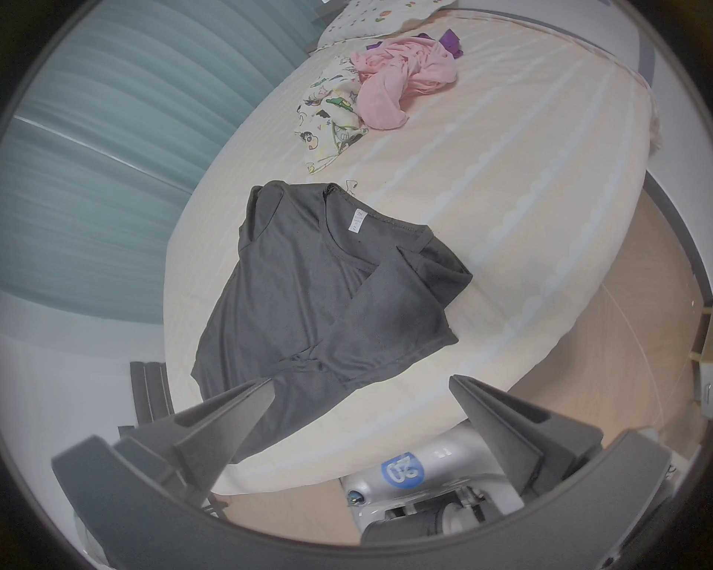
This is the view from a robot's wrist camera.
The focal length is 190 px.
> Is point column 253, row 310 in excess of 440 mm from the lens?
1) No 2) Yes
1)
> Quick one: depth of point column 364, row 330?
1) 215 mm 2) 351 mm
1)
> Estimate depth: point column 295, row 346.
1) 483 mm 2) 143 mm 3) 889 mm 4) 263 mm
4)
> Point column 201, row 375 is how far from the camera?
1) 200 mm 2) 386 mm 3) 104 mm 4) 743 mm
2)
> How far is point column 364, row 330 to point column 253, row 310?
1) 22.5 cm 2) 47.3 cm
1)
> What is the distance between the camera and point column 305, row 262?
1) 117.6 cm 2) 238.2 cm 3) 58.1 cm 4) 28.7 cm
4)
